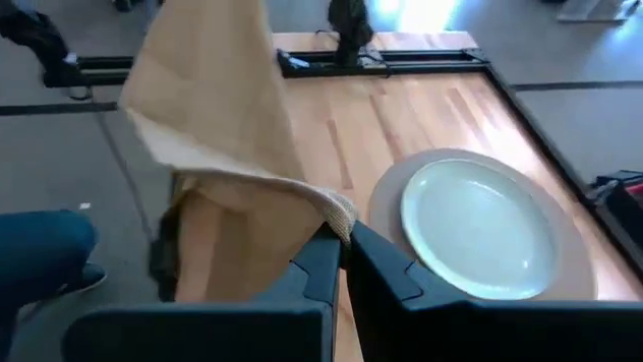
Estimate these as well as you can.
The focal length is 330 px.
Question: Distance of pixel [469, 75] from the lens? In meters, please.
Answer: 0.838 m

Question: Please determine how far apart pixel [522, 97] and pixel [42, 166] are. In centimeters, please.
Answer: 268.7 cm

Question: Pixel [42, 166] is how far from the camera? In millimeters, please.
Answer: 1454 mm

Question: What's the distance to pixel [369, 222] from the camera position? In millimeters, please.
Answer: 557 mm

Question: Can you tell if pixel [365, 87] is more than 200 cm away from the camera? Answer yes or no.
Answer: no

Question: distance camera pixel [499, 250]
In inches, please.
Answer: 21.3 in

